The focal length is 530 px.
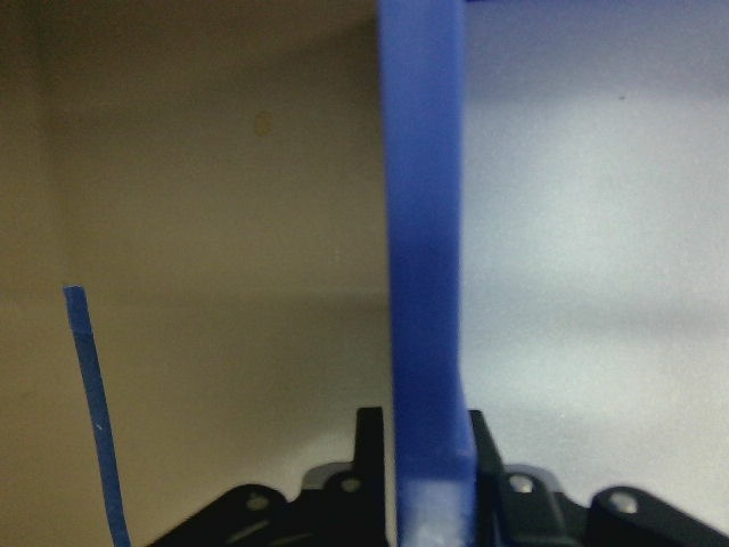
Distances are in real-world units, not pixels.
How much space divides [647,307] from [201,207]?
0.596 feet

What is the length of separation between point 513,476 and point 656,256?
4.48 inches

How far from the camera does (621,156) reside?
18.1 cm

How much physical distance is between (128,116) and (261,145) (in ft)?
0.184

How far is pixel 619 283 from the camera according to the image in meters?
0.193

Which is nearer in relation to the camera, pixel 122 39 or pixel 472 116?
pixel 472 116

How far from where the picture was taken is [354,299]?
231mm

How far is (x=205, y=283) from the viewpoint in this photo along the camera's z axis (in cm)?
23.4

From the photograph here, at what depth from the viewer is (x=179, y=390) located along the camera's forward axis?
0.250 m

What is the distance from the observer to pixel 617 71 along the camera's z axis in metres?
0.174

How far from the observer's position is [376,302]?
0.755ft

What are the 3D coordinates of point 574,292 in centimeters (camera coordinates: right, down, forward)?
(7.6, 0.7, 19.5)

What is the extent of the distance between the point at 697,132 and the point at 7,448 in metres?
0.338

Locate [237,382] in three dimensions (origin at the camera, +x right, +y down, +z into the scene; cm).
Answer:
(-6.2, 5.1, 24.7)

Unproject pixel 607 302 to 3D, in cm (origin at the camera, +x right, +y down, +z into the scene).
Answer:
(8.8, 1.1, 19.5)

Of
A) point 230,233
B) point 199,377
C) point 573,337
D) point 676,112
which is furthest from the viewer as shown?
point 199,377

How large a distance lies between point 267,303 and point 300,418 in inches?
2.33

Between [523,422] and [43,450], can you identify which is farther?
[43,450]

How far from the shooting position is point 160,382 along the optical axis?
250 millimetres

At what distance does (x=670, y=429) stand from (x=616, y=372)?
35mm

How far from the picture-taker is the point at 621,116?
17.8cm

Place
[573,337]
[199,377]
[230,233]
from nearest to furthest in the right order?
[573,337], [230,233], [199,377]

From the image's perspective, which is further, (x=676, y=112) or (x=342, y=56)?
(x=342, y=56)
